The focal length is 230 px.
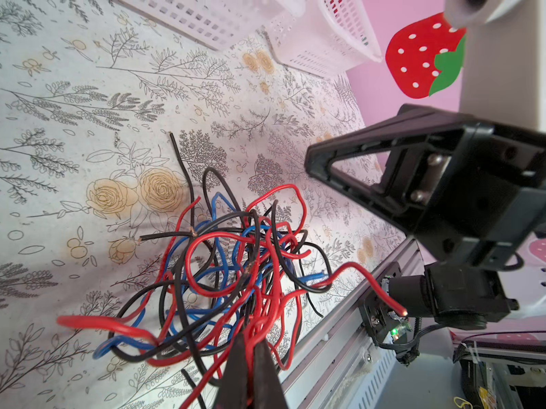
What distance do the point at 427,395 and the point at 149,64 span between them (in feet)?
2.122

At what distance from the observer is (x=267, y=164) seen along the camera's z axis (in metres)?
0.306

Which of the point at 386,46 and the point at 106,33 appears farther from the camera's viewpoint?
the point at 386,46

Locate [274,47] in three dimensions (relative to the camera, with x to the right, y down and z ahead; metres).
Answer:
(0.000, -0.242, 0.393)

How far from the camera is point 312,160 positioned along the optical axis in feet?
0.480

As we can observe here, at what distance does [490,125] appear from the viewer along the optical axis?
129 millimetres

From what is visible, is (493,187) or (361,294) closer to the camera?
(493,187)

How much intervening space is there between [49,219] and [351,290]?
1.212 feet

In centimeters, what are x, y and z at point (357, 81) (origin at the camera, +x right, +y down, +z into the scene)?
(24.3, -33.4, 71.7)

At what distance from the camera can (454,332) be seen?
64.0 centimetres

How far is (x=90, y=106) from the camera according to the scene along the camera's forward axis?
0.556 ft

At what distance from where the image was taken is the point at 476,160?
13.6 centimetres

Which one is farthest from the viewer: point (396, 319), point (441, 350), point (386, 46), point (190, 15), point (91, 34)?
point (386, 46)

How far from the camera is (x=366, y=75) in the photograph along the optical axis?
70.2 cm

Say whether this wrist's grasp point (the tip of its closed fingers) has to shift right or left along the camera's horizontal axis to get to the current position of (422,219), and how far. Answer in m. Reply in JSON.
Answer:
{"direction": "right", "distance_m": 0.101}

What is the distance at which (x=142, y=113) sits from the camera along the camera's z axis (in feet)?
0.652

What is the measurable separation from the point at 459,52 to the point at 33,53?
75.4 cm

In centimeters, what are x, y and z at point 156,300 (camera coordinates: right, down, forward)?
(-8.9, 6.8, 16.3)

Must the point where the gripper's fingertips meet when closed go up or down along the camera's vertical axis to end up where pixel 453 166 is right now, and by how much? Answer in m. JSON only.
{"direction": "up", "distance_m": 0.074}

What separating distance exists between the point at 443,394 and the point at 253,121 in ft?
2.057

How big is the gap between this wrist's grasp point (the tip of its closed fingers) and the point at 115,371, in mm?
110

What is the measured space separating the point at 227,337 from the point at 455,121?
0.211 meters

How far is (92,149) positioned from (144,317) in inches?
4.84

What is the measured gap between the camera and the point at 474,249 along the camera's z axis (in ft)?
0.429

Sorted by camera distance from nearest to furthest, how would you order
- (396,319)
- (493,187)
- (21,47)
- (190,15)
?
(493,187) → (21,47) → (190,15) → (396,319)

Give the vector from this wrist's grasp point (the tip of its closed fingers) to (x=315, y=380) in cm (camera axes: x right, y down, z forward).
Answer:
(5.7, 13.1, 16.5)

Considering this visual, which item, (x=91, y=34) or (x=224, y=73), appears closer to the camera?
(x=91, y=34)
